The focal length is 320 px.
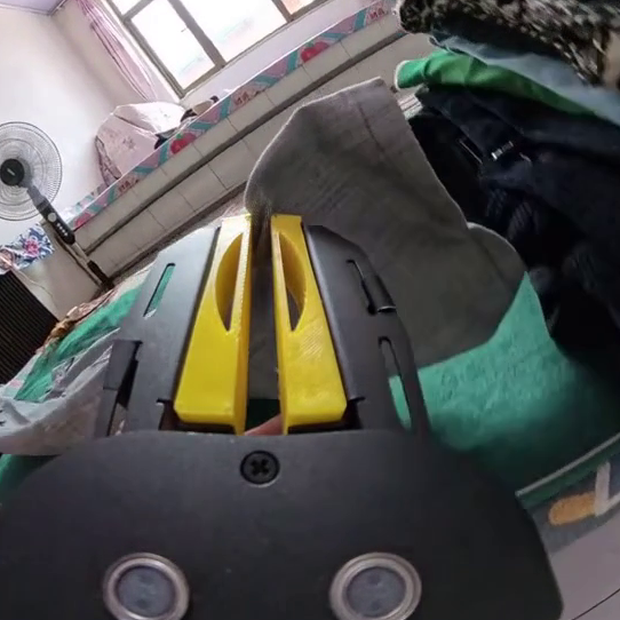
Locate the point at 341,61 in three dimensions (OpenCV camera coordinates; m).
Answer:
(0.201, -1.268, 1.335)

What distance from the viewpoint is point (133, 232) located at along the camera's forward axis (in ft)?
6.061

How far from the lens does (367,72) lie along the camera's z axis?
1.381 m

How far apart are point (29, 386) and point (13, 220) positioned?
2.950 ft

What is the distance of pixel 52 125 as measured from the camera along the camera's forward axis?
194.7cm

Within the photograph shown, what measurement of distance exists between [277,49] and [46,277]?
11.200 ft

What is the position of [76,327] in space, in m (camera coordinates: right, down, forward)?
(-0.982, 0.130, 1.163)

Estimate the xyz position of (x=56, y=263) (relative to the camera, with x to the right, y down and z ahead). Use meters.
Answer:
(-1.687, -0.214, 1.726)

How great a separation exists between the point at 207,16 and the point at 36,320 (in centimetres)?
376.5

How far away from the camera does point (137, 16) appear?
95.12 inches

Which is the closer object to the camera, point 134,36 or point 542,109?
point 542,109

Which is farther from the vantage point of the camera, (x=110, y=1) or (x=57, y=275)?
(x=110, y=1)

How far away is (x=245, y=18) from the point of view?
8.770 ft

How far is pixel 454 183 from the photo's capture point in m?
0.314

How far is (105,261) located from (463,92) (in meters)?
2.328

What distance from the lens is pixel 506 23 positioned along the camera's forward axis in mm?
155

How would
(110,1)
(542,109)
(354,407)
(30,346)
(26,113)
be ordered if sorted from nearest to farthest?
(354,407)
(542,109)
(30,346)
(26,113)
(110,1)

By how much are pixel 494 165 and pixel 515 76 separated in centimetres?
8.2

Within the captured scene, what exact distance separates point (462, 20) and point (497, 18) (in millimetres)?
39

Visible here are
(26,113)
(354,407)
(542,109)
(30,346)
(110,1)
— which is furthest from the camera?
(110,1)

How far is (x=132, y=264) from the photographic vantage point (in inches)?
78.27

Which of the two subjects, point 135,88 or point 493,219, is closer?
point 493,219

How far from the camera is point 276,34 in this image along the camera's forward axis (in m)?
2.784
